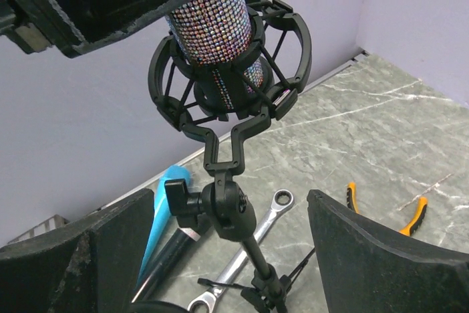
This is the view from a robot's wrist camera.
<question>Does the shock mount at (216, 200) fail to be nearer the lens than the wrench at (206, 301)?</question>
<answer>no</answer>
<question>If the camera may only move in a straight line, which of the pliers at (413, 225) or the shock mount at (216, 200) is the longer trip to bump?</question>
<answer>the pliers</answer>
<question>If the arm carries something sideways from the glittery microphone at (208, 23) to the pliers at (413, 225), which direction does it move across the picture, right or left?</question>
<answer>right</answer>
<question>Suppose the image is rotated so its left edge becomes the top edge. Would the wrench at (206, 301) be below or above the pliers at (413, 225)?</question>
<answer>above</answer>
